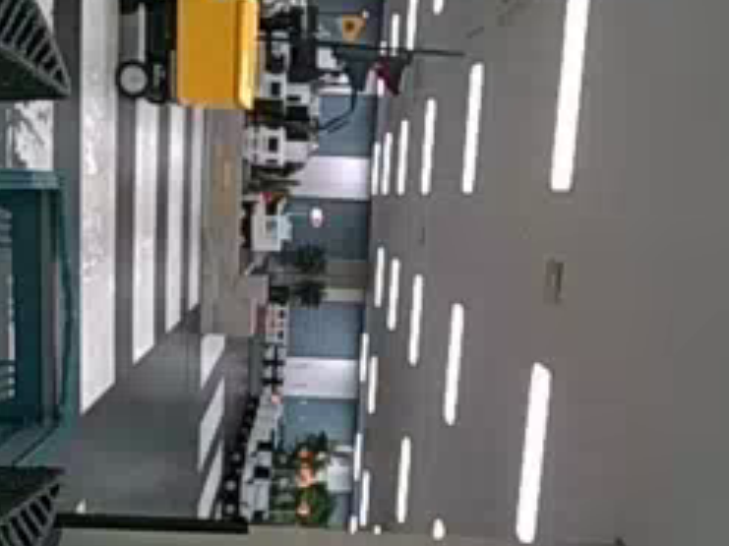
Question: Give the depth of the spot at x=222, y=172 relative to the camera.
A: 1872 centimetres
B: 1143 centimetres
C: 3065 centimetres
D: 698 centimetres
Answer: D: 698 centimetres

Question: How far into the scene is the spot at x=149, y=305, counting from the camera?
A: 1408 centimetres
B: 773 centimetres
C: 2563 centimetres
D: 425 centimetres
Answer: D: 425 centimetres

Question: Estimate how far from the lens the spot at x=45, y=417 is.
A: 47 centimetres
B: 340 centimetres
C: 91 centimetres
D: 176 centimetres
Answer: A: 47 centimetres

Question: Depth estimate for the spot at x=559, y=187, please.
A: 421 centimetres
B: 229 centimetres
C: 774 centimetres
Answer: A: 421 centimetres

